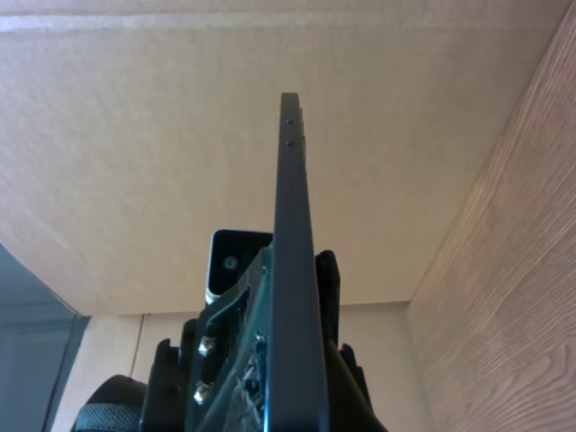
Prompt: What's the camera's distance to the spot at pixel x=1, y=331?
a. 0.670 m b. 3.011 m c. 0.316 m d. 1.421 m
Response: b

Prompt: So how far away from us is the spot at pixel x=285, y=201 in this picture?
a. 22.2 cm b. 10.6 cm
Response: b

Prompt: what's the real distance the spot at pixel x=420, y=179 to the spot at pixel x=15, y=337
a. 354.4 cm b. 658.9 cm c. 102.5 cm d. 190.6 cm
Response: a

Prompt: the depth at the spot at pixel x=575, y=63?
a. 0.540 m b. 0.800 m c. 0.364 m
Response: c

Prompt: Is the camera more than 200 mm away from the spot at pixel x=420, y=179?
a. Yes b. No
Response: a

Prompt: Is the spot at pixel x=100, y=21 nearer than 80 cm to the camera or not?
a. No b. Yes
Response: b

